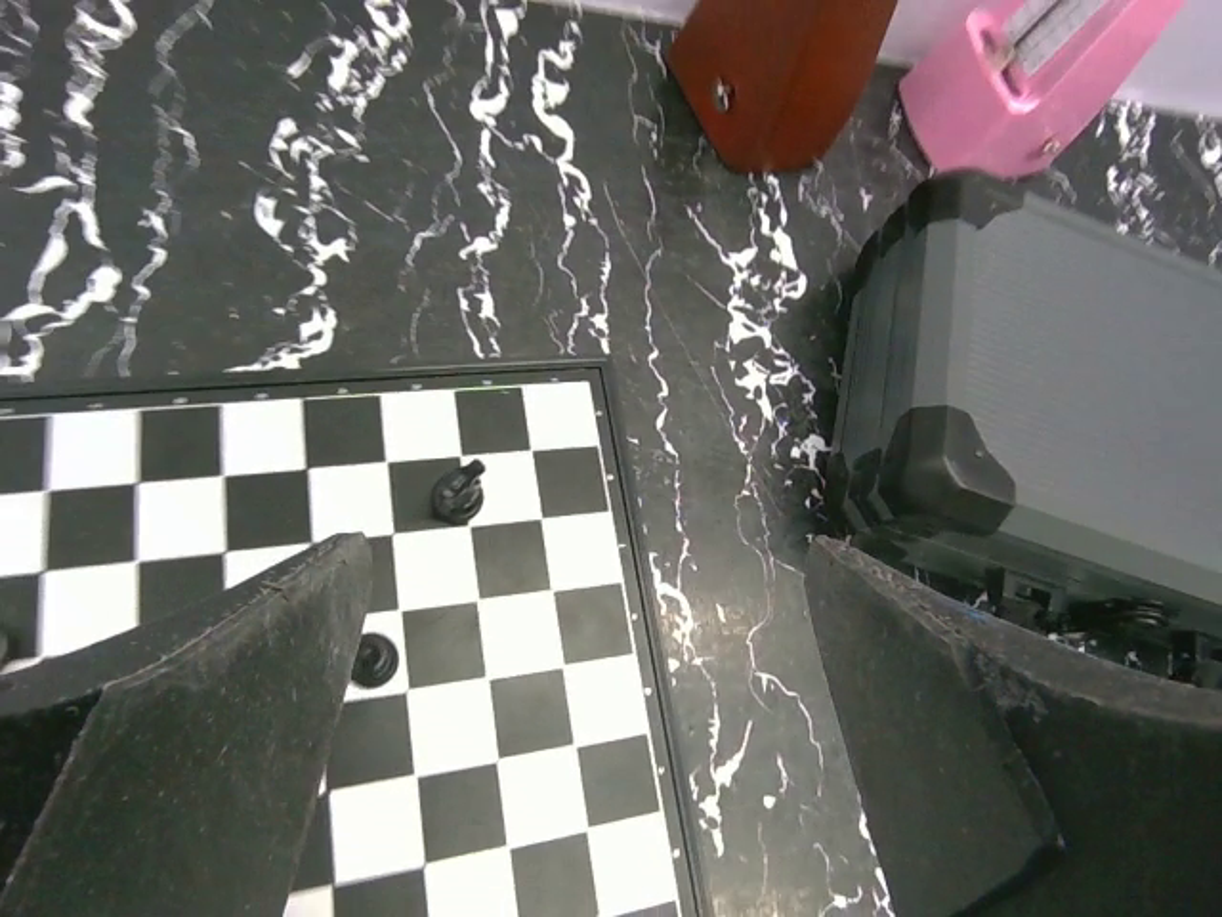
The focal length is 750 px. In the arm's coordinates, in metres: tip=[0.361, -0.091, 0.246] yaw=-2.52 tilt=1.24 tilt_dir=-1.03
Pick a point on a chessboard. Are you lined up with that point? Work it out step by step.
Chessboard: pixel (499, 784)
Going straight down, the gripper lands at: (478, 658)
Offset right in the picture ≈ 0.012 m
Offset up in the picture ≈ -0.054 m
Picture right, in the arm's axes = (cos(yaw), sin(yaw)) = (cos(-2.52), sin(-2.52)) = (-0.813, -0.582)
Picture up, in the arm's axes = (-sin(yaw), cos(yaw)) = (0.582, -0.813)
Move = offset right × picture right + offset up × picture up = 0.012 × (-0.813, -0.582) + (-0.054) × (0.582, -0.813) = (-0.041, 0.037) m
New position = tip + move = (0.361, -0.091) + (-0.041, 0.037) = (0.320, -0.054) m
Distance to move = √((-0.041)² + 0.037²) = 0.055 m
Lined up (within 0.02 m)? 0.055 ≥ 0.02, so no
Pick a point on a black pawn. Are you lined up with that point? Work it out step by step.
Black pawn: pixel (455, 491)
Going straight down, the gripper lands at: (478, 658)
Offset right in the picture ≈ -0.018 m
Offset up in the picture ≈ 0.072 m
Picture right, in the arm's axes = (cos(yaw), sin(yaw)) = (cos(-2.52), sin(-2.52)) = (-0.813, -0.582)
Picture up, in the arm's axes = (-sin(yaw), cos(yaw)) = (0.582, -0.813)
Move = offset right × picture right + offset up × picture up = -0.018 × (-0.813, -0.582) + 0.072 × (0.582, -0.813) = (0.057, -0.048) m
New position = tip + move = (0.361, -0.091) + (0.057, -0.048) = (0.418, -0.139) m
Distance to move = √(0.057² + (-0.048)²) = 0.075 m
Lined up (within 0.02 m)? 0.075 ≥ 0.02, so no
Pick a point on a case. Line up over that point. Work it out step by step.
Case: pixel (1028, 421)
Going straight down, the gripper lands at: (478, 658)
Offset right in the picture ≈ 0.248 m
Offset up in the picture ≈ 0.110 m
Picture right, in the arm's axes = (cos(yaw), sin(yaw)) = (cos(-2.52), sin(-2.52)) = (-0.813, -0.582)
Picture up, in the arm's axes = (-sin(yaw), cos(yaw)) = (0.582, -0.813)
Move = offset right × picture right + offset up × picture up = 0.248 × (-0.813, -0.582) + 0.110 × (0.582, -0.813) = (-0.138, -0.234) m
New position = tip + move = (0.361, -0.091) + (-0.138, -0.234) = (0.223, -0.325) m
Distance to move = √((-0.138)² + (-0.234)²) = 0.272 m
Lined up before the move (within 0.02 m)? 0.272 ≥ 0.02, so no
